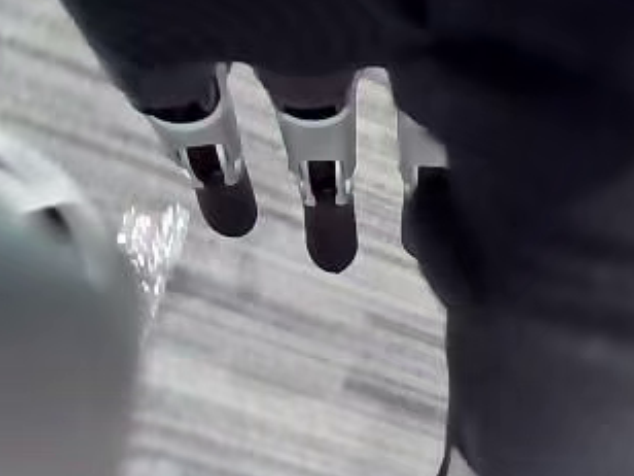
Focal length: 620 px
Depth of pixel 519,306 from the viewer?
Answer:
6.0 centimeters.
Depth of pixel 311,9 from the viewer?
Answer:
8.3 centimeters.
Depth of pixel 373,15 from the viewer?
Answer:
7.1 centimeters.
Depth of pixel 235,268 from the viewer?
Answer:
58.1 centimeters.
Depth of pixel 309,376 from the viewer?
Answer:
56.1 centimeters.
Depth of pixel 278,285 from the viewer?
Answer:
58.0 centimeters.
